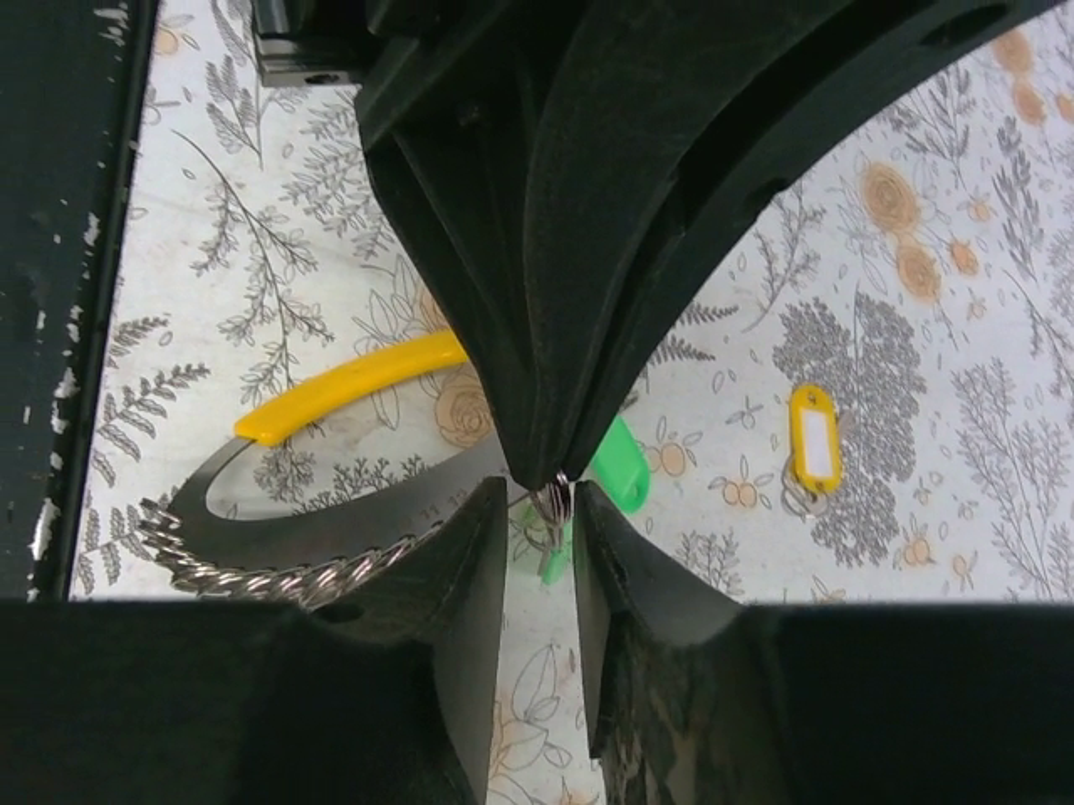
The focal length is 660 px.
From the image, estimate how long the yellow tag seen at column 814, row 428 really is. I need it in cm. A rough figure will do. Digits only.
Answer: 5
